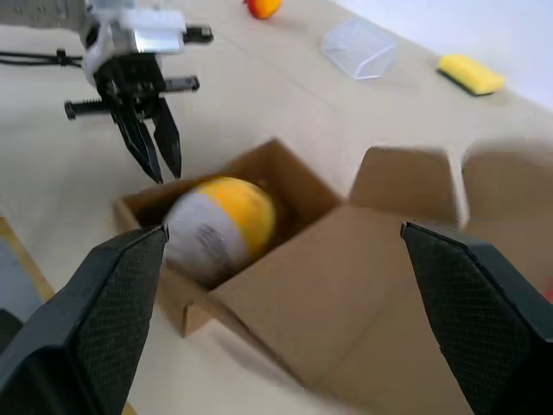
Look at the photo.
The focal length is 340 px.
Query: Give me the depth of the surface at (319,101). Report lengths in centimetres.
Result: Looks like 49.6cm.
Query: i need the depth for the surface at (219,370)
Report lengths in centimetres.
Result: Looks like 22.3cm.
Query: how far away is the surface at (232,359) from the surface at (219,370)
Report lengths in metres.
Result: Somewhere around 0.011m.
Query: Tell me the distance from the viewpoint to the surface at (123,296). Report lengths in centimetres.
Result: The camera is 7.1cm from the surface at (123,296).
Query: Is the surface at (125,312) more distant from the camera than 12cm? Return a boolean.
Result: false
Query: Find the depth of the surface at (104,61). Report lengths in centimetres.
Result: It's about 25.0cm away.
